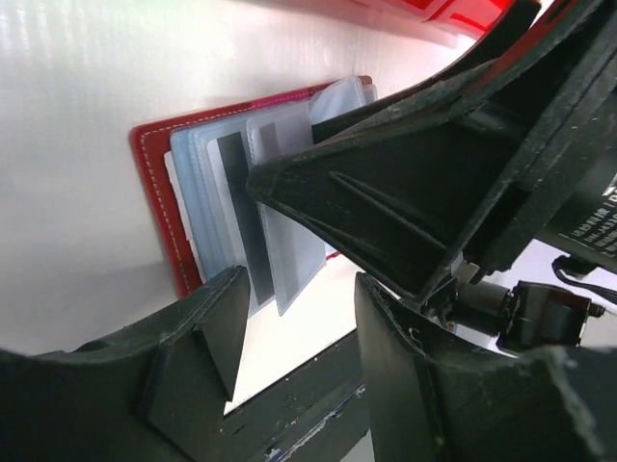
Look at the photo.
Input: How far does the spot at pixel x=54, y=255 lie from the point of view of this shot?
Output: approximately 12.9 centimetres
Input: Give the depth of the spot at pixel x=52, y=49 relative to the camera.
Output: approximately 11.6 centimetres
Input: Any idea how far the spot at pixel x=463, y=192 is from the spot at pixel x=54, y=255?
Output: approximately 13.9 centimetres
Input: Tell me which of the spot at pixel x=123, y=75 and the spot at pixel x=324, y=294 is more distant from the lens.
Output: the spot at pixel x=324, y=294
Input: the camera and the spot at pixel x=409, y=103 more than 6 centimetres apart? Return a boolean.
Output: true
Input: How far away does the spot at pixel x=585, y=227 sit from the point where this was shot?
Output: approximately 13.1 centimetres
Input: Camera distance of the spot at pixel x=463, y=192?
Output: approximately 12.1 centimetres
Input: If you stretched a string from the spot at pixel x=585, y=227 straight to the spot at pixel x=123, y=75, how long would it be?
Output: approximately 17.2 centimetres
